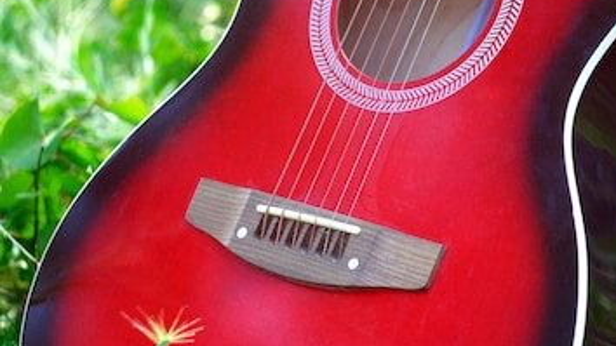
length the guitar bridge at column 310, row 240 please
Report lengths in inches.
~6.0 inches
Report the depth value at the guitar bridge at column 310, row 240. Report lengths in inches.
~45.0 inches
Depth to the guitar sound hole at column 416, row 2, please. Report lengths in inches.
~49.0 inches
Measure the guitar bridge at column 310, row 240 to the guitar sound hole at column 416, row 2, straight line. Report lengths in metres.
~0.194 metres
